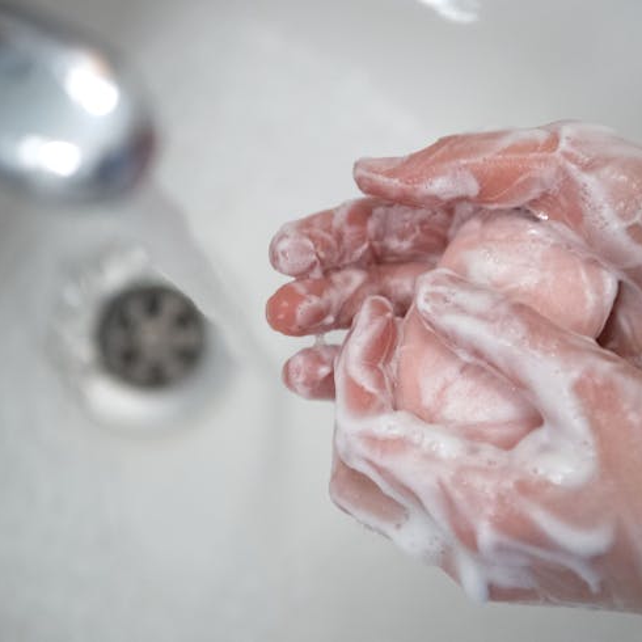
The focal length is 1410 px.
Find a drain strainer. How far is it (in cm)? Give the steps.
Pixel: (151, 337)
Opposite edges: (98, 338), (203, 334)
Size in pixels = √((203 - 98)² + (338 - 334)²) = 105 px
Real size ≈ 4.4 cm
Distance from the camera = focal length × real size / size in pixels = 1410 × 4.4 / 105 = 59.1 cm
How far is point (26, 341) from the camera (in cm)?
57.6
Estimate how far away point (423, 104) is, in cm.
57.3
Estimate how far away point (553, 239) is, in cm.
47.0
